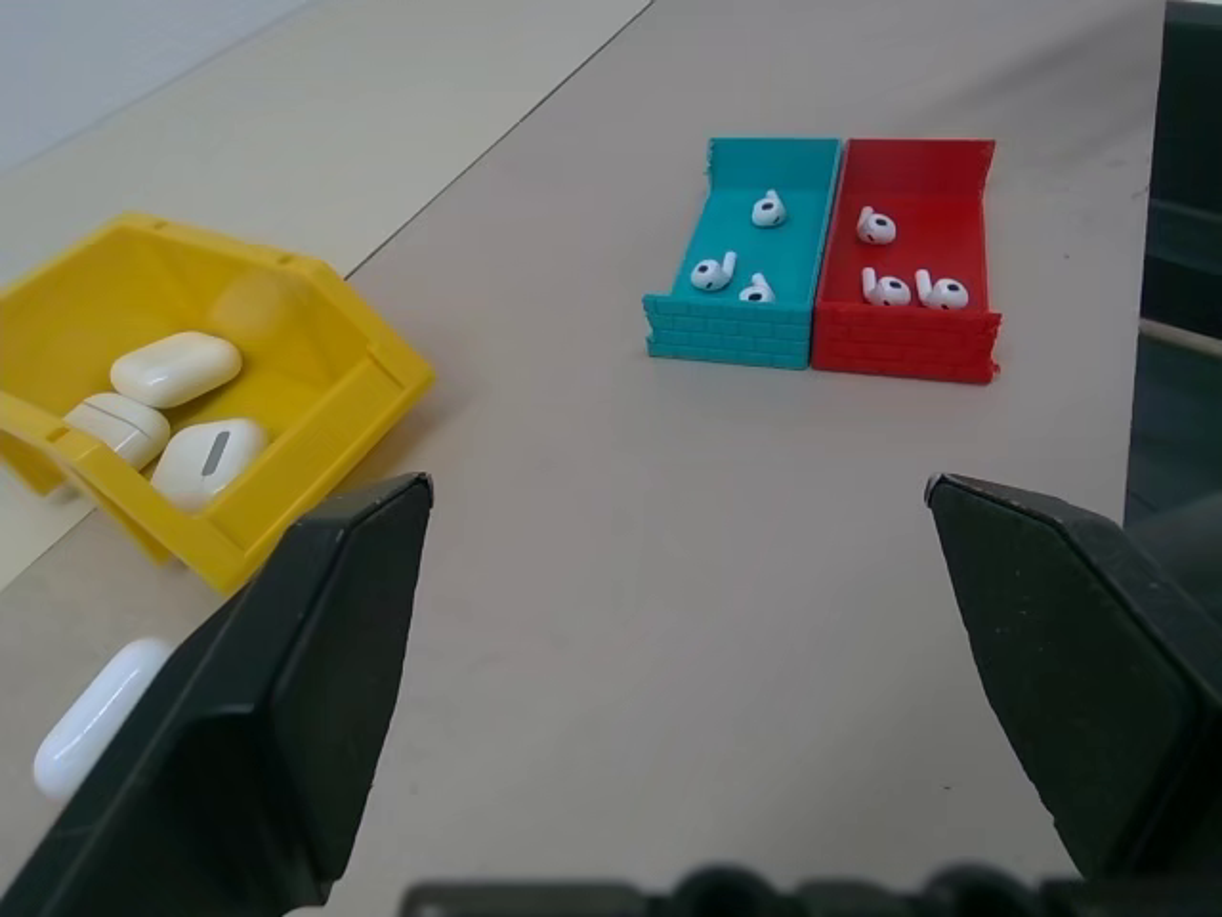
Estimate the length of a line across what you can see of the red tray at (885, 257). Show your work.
Actual size ≈ 7.1 cm
Opposite edges: (825, 255), (984, 261)
Apparent size = √((984 − 825)² + (261 − 255)²) = 159 px
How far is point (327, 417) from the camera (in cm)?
27.8
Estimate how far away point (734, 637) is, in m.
0.238
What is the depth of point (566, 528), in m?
0.274
